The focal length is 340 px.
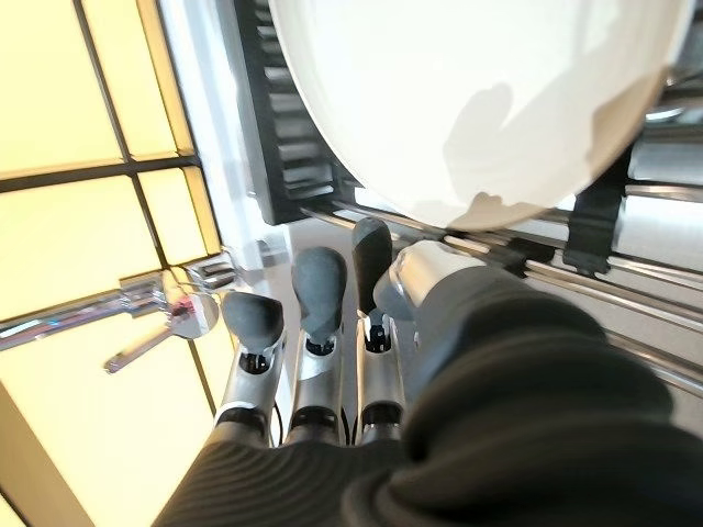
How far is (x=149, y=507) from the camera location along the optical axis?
1.426 feet

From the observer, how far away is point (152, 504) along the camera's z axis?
0.436 metres

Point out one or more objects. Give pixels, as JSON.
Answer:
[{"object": "smooth round white plate", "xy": [461, 99]}]
